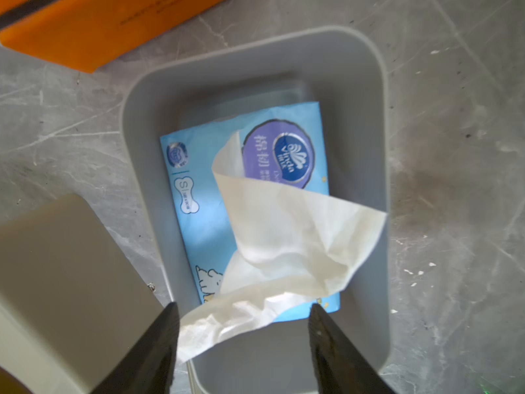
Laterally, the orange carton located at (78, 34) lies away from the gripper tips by 88 millimetres to the left.
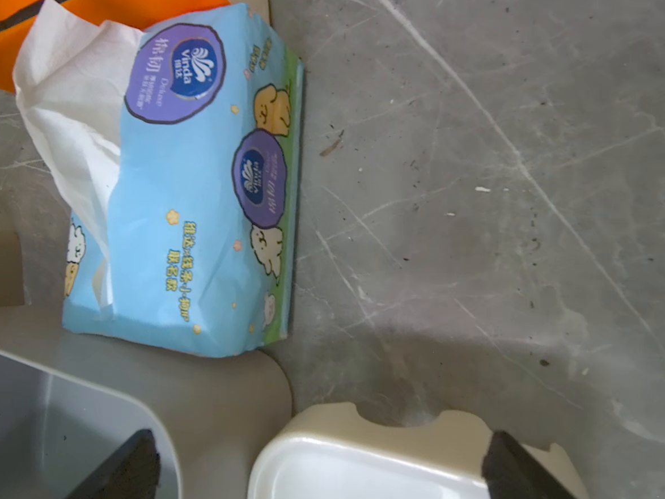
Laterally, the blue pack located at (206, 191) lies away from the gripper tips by 45 millimetres to the left.
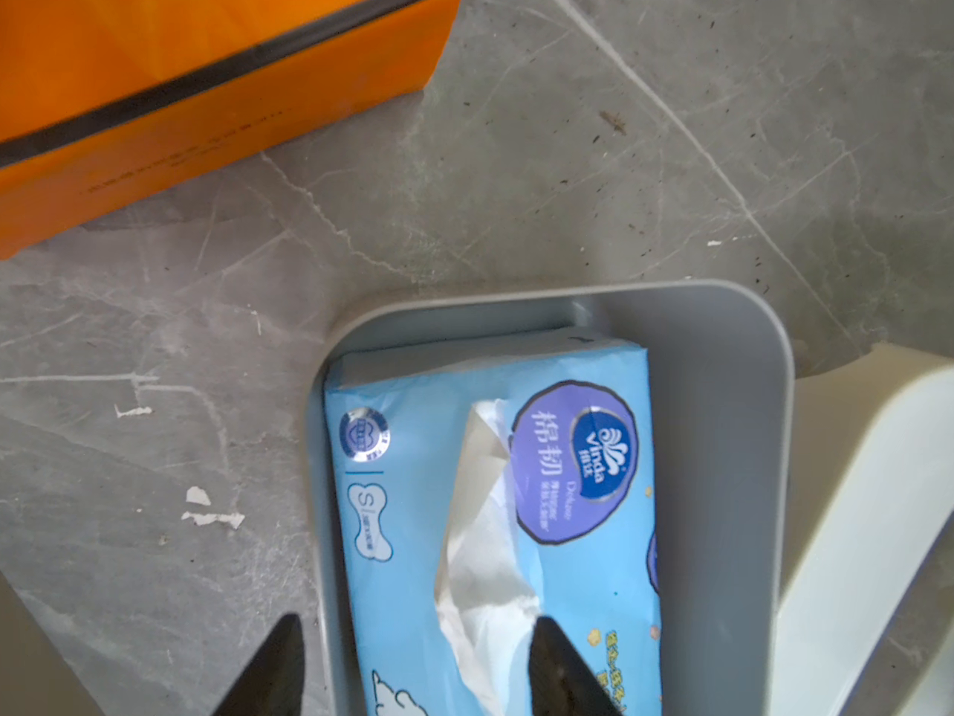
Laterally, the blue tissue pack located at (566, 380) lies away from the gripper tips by 45 millimetres to the right.
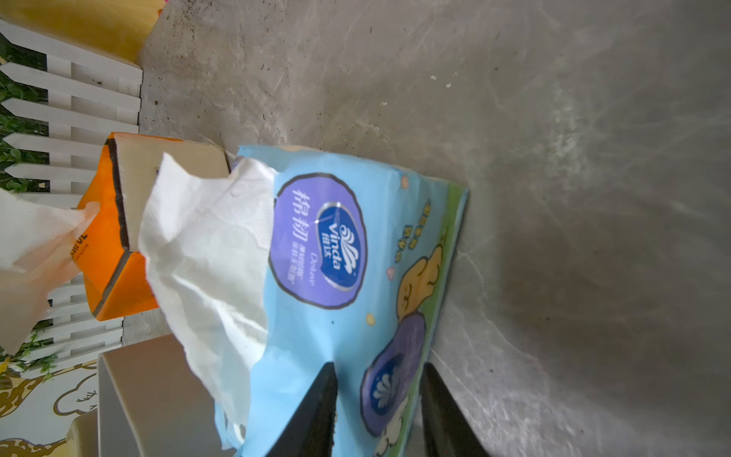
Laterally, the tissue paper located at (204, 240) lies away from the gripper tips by 80 millimetres to the left.
